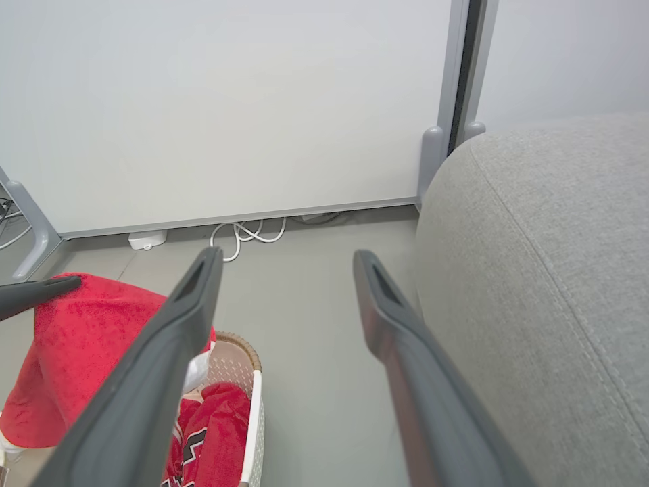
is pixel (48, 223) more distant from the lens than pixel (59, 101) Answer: Yes
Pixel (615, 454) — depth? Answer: 0.168 m
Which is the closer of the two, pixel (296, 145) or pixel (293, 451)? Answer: Pixel (293, 451)
